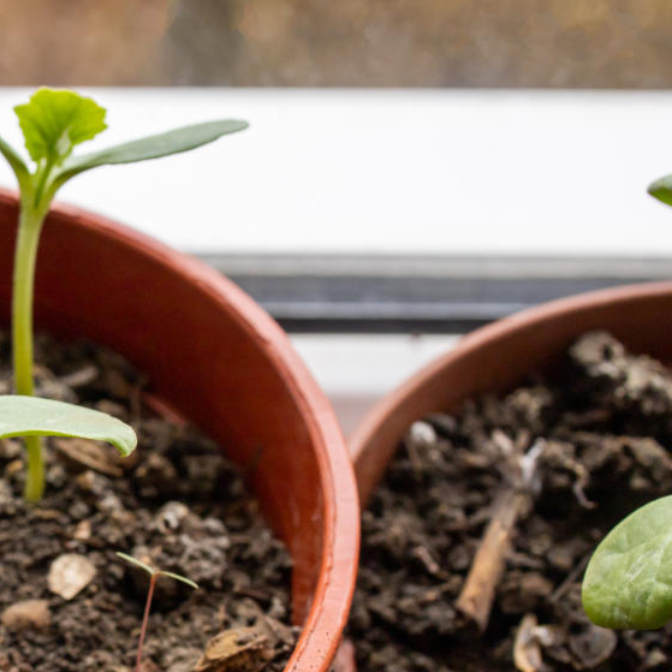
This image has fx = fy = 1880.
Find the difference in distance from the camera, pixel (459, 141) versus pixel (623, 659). ~10.7 centimetres
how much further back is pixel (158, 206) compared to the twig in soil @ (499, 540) ~10.0 centimetres
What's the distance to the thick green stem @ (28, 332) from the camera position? ~29.3 centimetres
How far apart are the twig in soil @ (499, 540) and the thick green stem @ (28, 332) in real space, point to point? ~8.6 centimetres
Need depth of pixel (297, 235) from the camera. ~40.8 centimetres
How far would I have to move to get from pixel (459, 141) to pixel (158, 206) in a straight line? ~6.6 centimetres
